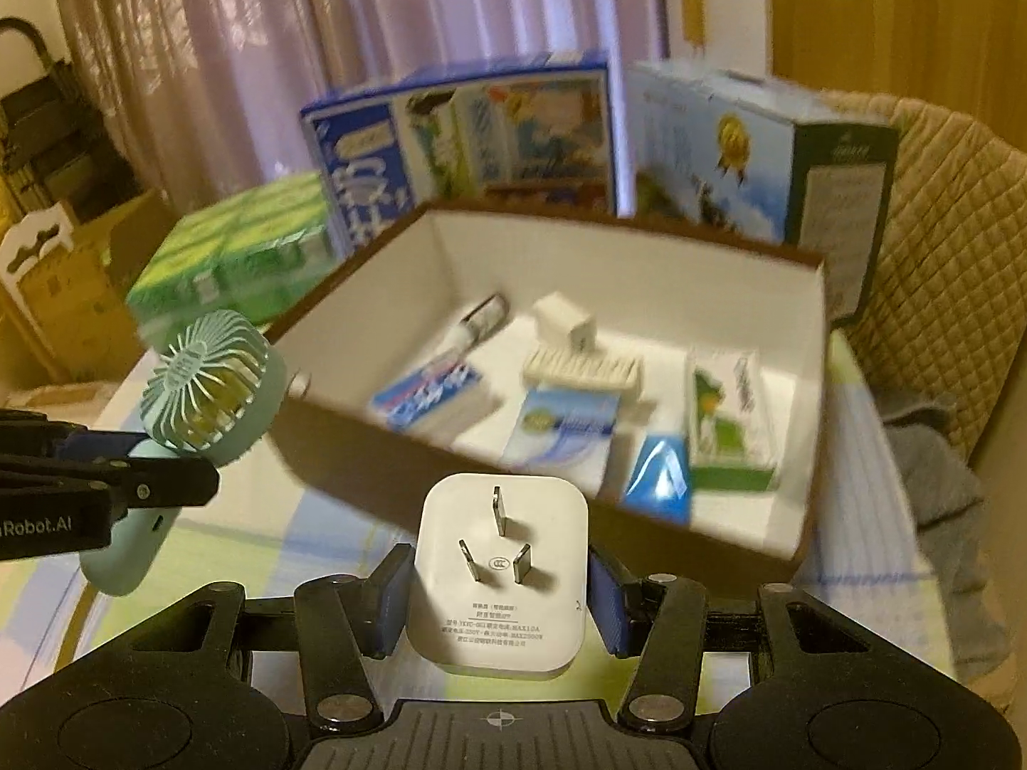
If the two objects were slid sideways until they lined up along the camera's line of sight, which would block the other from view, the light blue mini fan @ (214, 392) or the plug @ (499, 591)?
the plug
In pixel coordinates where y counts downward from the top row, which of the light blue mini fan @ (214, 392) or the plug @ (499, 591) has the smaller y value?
the light blue mini fan
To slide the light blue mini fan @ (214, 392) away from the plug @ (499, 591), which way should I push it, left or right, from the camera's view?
left
